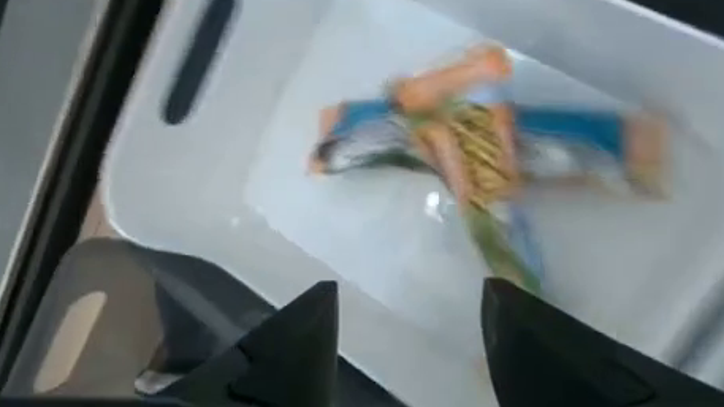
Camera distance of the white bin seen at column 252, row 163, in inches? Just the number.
9.6
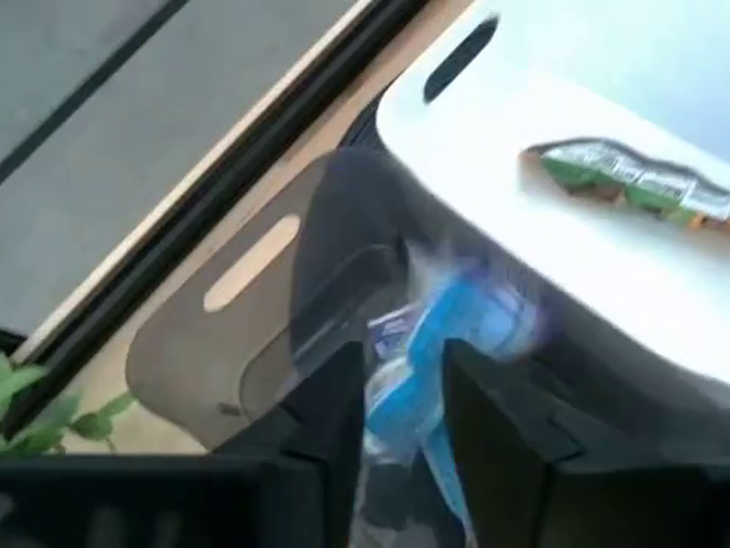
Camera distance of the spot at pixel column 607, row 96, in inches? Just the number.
10.9
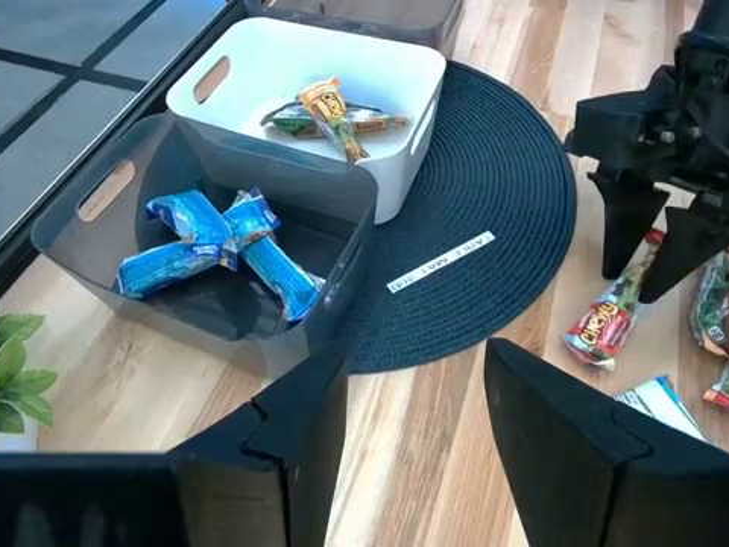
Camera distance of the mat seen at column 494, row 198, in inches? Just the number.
16.4
